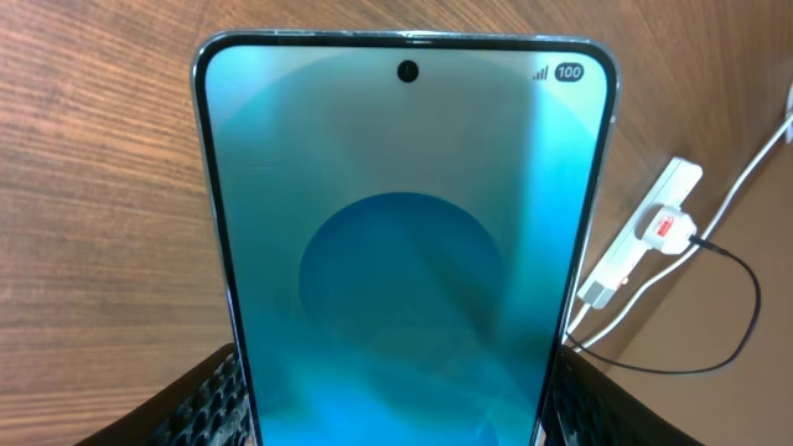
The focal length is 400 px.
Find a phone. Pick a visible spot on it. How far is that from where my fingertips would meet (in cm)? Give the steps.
Where the fingertips would meet: pixel (393, 366), depth: about 9.5 cm
Phone: pixel (405, 144), depth: about 7.1 cm
Forward = object depth - fingertip depth = 7.1 - 9.5 = -2.4 cm
Right of the fingertips: about 0.2 cm
Down from the fingertips: about -4.8 cm
Total distance = sqrt(forward^2 + right^2 + down^2) = sqrt((-2.4)^2 + 0.2^2 + (-4.8)^2) = 5.4 cm
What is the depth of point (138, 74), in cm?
14.9
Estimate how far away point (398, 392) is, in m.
0.092
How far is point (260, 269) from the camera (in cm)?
7.9
